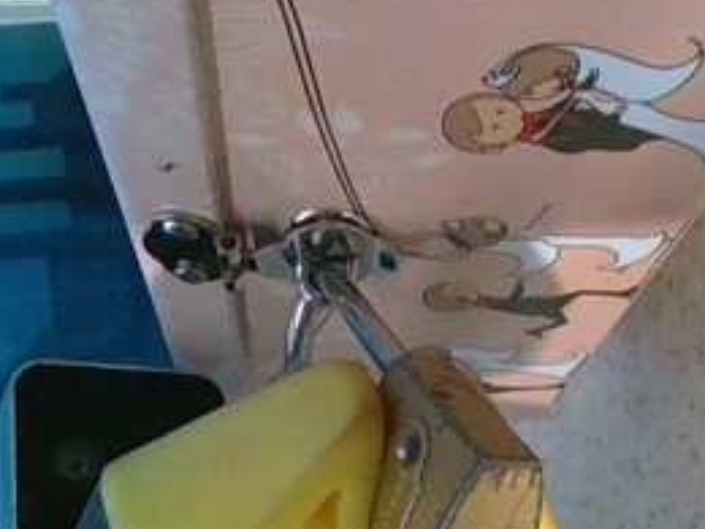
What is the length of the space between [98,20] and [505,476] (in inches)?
2.52

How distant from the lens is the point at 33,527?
0.631 ft

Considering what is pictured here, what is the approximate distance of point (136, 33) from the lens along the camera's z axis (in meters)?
0.122

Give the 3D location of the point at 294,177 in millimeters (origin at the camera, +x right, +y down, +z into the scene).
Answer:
(-7, -11, 148)

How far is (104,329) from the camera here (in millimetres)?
797

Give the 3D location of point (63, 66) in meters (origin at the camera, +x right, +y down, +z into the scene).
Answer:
(-0.216, -0.149, 0.877)

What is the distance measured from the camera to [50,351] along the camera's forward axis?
0.790 m

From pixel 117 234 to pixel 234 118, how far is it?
70.7 cm

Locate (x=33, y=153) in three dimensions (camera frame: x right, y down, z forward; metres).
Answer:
(-0.232, -0.080, 0.848)

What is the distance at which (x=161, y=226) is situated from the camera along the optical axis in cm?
15.9

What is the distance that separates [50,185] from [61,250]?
5.3 centimetres

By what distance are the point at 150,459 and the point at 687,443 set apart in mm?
155

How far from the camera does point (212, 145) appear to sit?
142 mm

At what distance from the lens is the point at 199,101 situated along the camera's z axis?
133 millimetres

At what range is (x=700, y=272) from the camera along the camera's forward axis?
23.1cm

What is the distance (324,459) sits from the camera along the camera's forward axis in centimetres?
12.0
